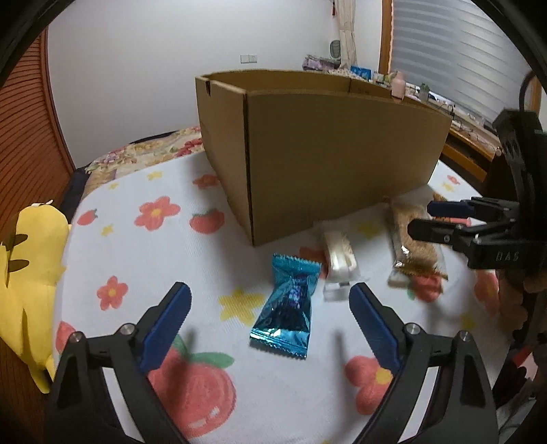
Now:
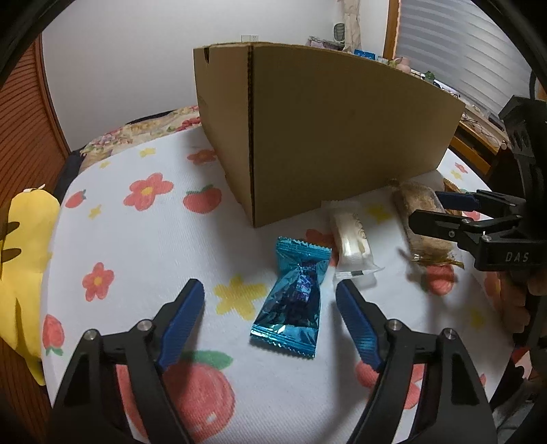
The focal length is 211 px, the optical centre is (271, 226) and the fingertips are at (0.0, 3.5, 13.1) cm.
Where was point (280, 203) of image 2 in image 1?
[276, 224]
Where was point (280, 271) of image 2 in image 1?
[276, 283]
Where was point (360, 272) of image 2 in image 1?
[347, 283]
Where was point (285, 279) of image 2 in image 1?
[279, 289]
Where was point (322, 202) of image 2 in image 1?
[314, 222]
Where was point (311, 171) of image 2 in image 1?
[302, 196]
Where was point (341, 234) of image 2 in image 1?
[329, 250]
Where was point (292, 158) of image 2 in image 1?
[284, 186]
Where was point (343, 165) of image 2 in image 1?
[331, 189]
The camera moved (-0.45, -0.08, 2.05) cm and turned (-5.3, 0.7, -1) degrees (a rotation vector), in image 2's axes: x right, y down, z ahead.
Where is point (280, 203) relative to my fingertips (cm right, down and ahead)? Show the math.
Same point in image 1: (276, 224)
Lens distortion: small
With the camera's turn undone = (276, 224) rotated by (5.3, -0.7, 1) degrees = (274, 204)
Disparity in x = 274 - 280 = -6 px, too small to triangulate
Estimated depth ~ 14.7 cm
Right of the camera = (x - centre x) * depth / focal length = (280 - 271) * 14.7 / 211 = 0.6 cm
Down from the camera = (y - centre y) * depth / focal length = (203 - 226) * 14.7 / 211 = -1.6 cm
From the fingertips = (right, down, depth) - fingertips = (0.6, -1.6, 14.7) - (0.0, 3.5, 13.1) = (0.6, -5.1, 1.6) cm
Would the fingertips close on that exact spot? no
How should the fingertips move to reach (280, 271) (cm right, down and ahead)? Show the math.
Same point in image 1: (276, 283)
Lens distortion: small
With the camera's turn undone = (276, 283) rotated by (5.3, -0.7, 1) degrees = (273, 263)
Disparity in y = 263 - 271 = -8 px, too small to triangulate
Estimated depth ~ 13.1 cm
Right of the camera = (x - centre x) * depth / focal length = (280 - 271) * 13.1 / 211 = 0.6 cm
Down from the camera = (y - centre y) * depth / focal length = (271 - 226) * 13.1 / 211 = 2.8 cm
From the fingertips = (right, down, depth) - fingertips = (0.6, 2.8, 13.1) - (0.0, 3.5, 13.1) = (0.6, -0.7, 0.0) cm
Would the fingertips close on that exact spot? yes
